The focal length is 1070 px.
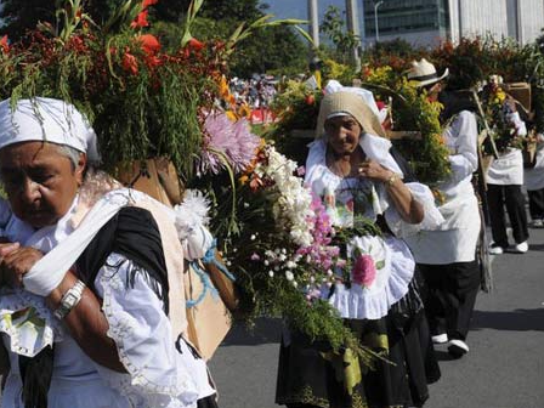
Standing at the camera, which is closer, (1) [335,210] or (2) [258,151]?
(2) [258,151]

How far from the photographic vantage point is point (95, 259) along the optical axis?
105 inches

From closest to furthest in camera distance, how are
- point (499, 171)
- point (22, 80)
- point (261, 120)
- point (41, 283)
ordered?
point (41, 283) < point (22, 80) < point (261, 120) < point (499, 171)

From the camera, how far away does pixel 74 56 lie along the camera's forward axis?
120 inches

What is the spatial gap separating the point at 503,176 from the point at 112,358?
1013 cm

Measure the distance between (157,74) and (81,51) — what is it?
23cm

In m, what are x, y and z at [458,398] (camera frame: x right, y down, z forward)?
(1.12, 1.17, 6.41)

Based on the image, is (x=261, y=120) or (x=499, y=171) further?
(x=499, y=171)

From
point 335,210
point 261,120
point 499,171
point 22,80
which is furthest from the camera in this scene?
point 499,171

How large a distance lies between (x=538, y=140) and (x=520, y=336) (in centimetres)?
593

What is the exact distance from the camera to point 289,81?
19.5ft

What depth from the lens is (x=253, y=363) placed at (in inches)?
291

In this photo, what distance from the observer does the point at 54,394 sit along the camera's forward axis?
272 cm

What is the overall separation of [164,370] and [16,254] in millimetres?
469

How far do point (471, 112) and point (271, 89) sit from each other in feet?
6.08

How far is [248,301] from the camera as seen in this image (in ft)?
12.9

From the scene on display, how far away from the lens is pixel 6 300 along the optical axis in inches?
104

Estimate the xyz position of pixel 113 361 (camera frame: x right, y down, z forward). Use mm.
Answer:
(-393, 390, 2633)

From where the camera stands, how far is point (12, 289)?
265 centimetres

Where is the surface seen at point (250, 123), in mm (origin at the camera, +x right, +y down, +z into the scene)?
(-77, -294, 3881)

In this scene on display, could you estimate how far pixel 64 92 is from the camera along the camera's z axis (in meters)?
2.95

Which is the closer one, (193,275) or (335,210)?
(193,275)

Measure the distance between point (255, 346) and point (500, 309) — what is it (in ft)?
7.94
